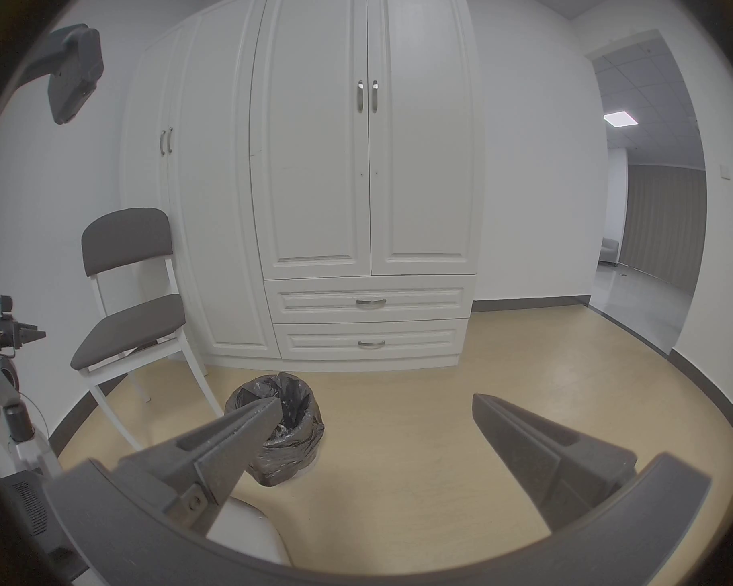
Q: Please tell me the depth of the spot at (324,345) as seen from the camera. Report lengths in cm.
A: Looks like 83.4 cm.
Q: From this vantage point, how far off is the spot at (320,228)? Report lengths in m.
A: Depth: 0.664 m.
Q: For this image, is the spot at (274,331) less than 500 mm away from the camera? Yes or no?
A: no
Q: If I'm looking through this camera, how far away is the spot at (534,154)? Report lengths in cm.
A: Roughly 95.4 cm from the viewpoint.
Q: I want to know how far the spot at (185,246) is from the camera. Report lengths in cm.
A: It's roughly 66.8 cm from the lens.
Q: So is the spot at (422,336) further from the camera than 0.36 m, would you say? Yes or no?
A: yes
